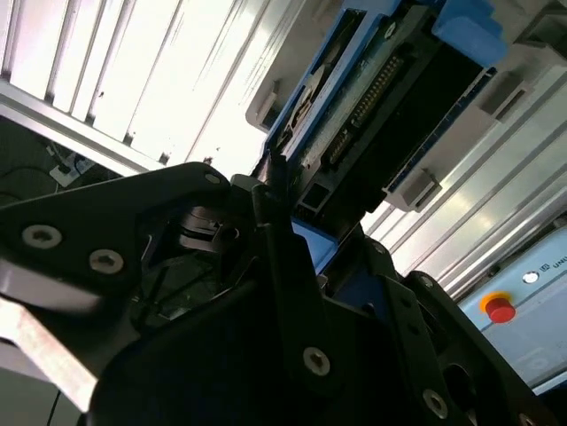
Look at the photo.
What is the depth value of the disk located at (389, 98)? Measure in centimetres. Around 10.8 cm.
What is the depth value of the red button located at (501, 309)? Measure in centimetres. Around 40.1 cm.
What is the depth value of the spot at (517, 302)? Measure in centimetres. Around 41.9 cm.
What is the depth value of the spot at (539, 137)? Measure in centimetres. Around 34.9 cm.
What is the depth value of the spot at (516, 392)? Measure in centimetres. Around 8.6 cm.
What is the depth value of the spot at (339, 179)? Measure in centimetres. Around 12.1 cm.
